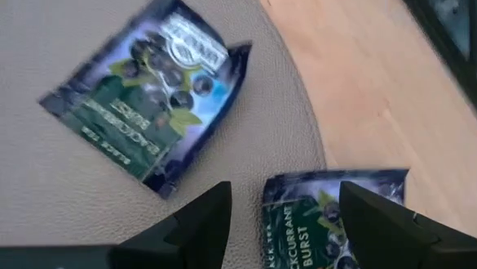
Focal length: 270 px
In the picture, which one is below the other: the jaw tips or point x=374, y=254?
point x=374, y=254
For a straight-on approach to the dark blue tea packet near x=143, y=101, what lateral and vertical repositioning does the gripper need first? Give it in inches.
2.4 inches to the left, 1.4 inches up
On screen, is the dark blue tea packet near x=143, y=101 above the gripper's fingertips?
yes
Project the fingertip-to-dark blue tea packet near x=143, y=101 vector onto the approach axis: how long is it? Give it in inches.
0.6 inches
